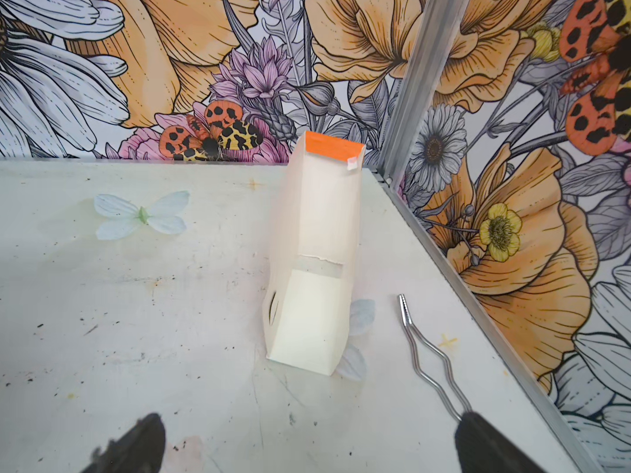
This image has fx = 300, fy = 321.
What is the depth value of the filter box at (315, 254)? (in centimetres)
21.2 centimetres
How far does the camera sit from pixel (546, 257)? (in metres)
0.314 metres
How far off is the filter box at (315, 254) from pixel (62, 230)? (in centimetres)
28.1 centimetres
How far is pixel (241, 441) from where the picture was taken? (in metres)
0.192 metres
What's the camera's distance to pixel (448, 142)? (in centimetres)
44.8 centimetres
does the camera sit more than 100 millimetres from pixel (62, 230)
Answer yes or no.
yes
